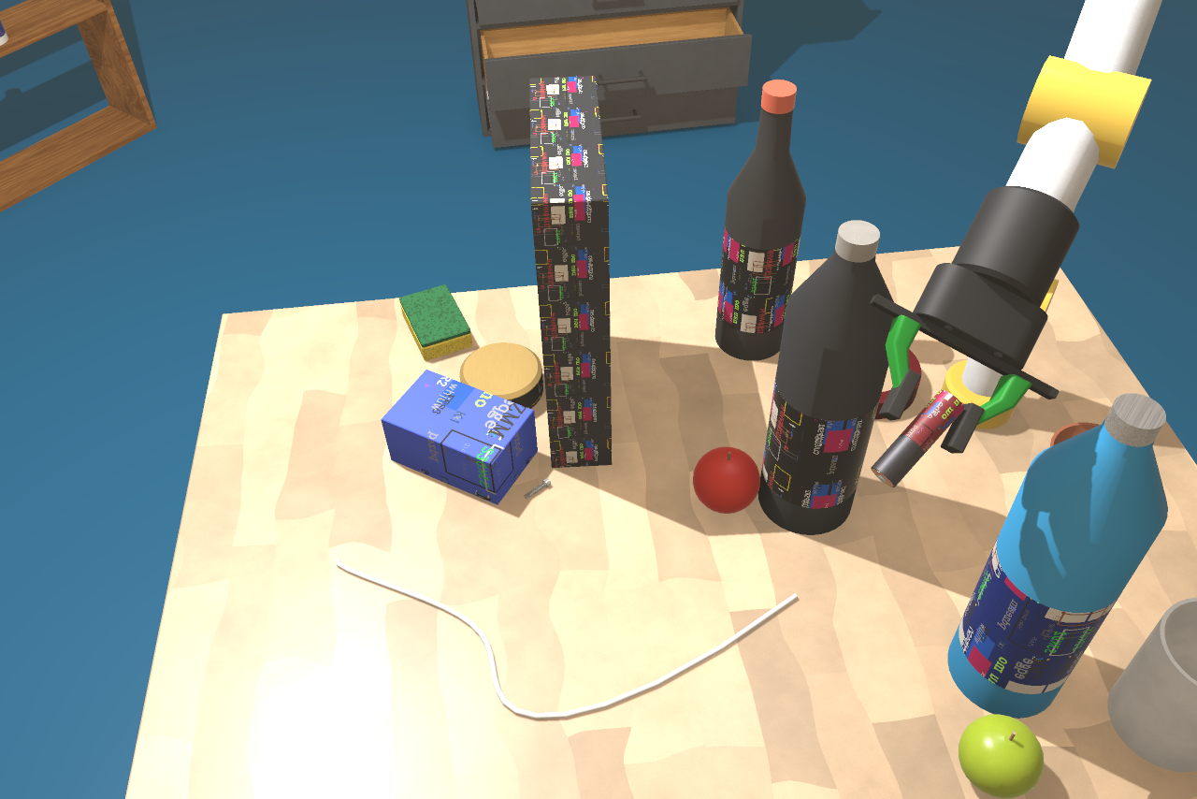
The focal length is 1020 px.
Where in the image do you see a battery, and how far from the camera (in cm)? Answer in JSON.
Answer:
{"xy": [917, 438], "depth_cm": 61.4}

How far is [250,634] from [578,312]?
0.395m

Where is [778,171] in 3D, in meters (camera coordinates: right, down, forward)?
(0.167, -0.212, 0.950)

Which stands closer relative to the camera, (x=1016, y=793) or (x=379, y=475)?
(x=1016, y=793)

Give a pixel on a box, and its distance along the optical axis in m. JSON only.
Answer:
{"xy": [461, 435], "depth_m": 0.952}

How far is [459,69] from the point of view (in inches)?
109.22

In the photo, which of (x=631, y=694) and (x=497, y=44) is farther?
(x=497, y=44)

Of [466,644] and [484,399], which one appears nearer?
[466,644]

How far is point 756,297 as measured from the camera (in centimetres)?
103.7

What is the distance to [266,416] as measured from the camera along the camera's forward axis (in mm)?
1057

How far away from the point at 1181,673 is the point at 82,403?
1841mm

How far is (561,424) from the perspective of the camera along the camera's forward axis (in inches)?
37.65

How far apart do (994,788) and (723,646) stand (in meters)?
0.229

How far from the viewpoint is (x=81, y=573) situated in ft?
5.436

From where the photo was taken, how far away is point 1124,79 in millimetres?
614

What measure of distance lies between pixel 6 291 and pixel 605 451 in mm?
1738

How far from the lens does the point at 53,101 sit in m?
2.695

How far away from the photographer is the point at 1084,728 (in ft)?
2.649

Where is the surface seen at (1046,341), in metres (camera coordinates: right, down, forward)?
(0.489, -0.063, 1.114)
